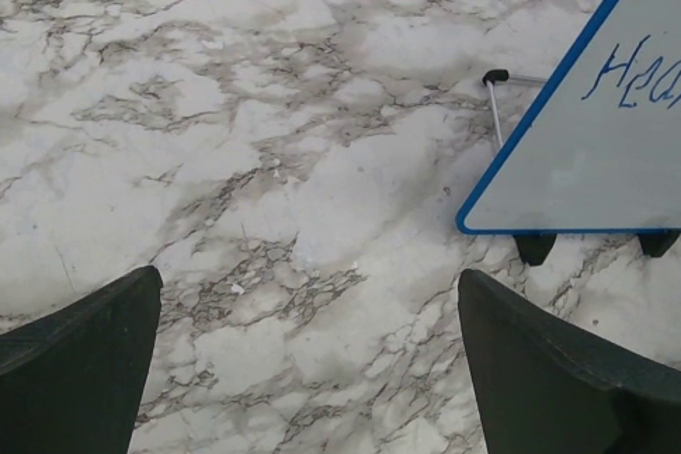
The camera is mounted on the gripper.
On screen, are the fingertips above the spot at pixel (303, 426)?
Yep.
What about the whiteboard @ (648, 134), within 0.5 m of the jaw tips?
Yep.
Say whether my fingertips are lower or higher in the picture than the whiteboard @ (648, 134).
Lower.
